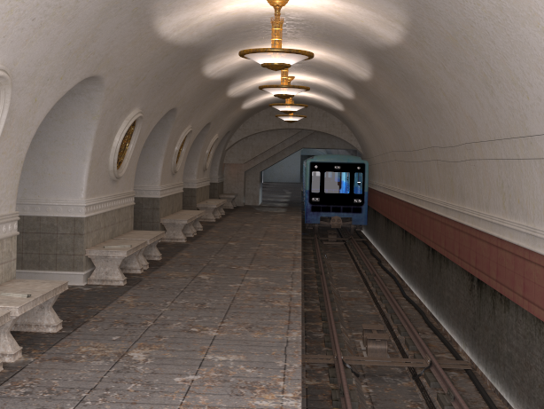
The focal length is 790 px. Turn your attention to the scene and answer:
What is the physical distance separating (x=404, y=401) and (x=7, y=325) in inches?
207

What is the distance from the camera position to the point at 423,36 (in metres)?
9.45

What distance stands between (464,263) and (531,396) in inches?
132

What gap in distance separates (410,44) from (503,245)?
285cm

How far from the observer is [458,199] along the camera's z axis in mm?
12439

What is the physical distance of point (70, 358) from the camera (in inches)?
285

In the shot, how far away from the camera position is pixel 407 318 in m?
13.7

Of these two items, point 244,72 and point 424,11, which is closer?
point 424,11

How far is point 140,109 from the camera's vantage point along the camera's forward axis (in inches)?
509

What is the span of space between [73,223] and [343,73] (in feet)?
25.1

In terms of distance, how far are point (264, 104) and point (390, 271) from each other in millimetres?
8810

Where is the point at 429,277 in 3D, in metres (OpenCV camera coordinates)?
(3.13, 1.44, 15.82)

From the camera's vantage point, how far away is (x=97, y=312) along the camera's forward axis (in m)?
9.38

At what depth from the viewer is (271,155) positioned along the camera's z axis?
31267mm

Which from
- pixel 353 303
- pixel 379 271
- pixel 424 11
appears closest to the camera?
pixel 424 11

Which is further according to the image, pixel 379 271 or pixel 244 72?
pixel 379 271

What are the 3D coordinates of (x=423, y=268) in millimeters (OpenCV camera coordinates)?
(3162, 1328, 16619)

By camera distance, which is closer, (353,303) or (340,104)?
(353,303)

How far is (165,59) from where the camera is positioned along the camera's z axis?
38.7 ft

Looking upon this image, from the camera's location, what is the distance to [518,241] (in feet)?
29.5

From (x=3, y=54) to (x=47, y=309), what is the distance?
2.86 metres

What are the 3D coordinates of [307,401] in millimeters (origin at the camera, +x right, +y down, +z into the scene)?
(430, 2359, 9612)

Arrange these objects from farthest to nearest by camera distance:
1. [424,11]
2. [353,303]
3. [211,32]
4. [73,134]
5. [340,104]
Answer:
[340,104] → [353,303] → [211,32] → [73,134] → [424,11]
